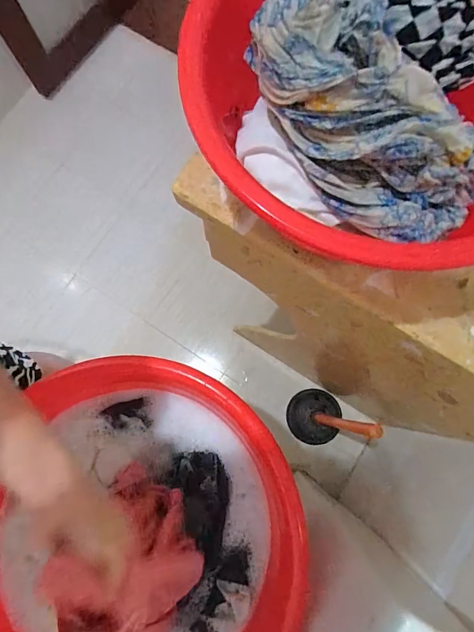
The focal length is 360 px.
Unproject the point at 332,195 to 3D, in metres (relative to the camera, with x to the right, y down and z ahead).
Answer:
(0.076, -0.095, 0.293)

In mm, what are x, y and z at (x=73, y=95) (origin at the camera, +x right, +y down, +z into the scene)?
(-589, -791, 1333)

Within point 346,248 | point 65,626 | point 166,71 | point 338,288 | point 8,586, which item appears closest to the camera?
point 346,248

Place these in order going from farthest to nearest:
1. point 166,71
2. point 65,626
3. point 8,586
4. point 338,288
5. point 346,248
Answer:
point 166,71 > point 8,586 > point 65,626 > point 338,288 > point 346,248

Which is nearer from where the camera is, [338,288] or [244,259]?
[338,288]

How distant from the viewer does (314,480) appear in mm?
1046

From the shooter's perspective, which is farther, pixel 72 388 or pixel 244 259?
pixel 72 388

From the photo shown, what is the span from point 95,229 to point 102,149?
11.38 inches

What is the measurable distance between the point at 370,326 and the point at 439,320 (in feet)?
0.36

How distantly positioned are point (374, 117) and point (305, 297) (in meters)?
0.26

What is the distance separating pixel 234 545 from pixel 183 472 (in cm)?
14.0

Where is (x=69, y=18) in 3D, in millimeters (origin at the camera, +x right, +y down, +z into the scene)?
(-563, -1000, 1253)

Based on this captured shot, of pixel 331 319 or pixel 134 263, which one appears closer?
pixel 331 319

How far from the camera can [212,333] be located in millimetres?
1163

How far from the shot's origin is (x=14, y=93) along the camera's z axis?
1.24 m

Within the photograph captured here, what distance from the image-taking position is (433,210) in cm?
27.8

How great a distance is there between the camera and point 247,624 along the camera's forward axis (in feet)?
1.78

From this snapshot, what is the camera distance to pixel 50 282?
1285mm

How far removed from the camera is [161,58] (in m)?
1.28

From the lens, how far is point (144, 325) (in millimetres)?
1213

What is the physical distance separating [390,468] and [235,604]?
0.57 m

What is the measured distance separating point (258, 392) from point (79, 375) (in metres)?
0.63

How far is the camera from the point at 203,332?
117.2 centimetres
